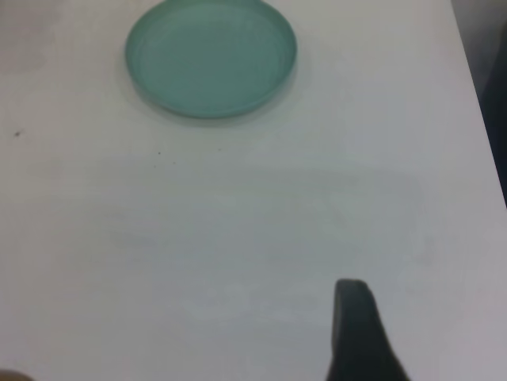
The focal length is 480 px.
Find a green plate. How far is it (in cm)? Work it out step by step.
Location: (207, 59)
Endpoints: (126, 58), (295, 58)
Size in the image = 295 - 126 = 169 px
Actual size ≈ 20.1 cm
Distance = focal length × actual size / size in the image = 480 × 20.1 / 169 = 57.1 cm
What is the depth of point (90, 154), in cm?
52.1
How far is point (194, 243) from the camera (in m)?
0.47
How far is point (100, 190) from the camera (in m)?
0.50
